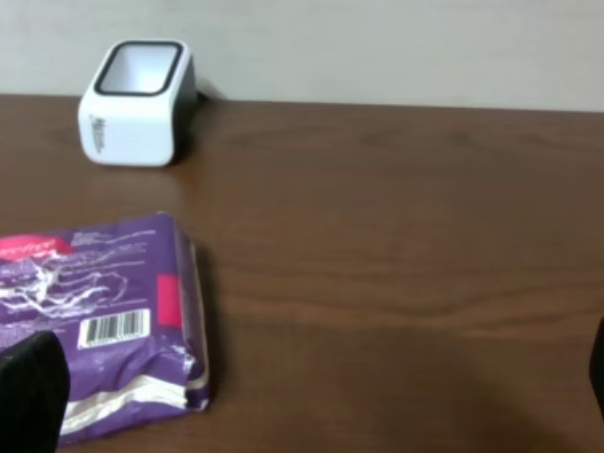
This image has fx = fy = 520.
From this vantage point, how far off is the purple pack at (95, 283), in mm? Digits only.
267
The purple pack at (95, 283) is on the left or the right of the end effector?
left
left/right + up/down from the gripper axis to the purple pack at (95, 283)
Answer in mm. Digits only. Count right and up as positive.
-116, -87
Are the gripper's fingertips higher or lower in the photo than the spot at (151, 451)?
higher
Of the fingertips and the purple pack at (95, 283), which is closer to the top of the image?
the purple pack at (95, 283)
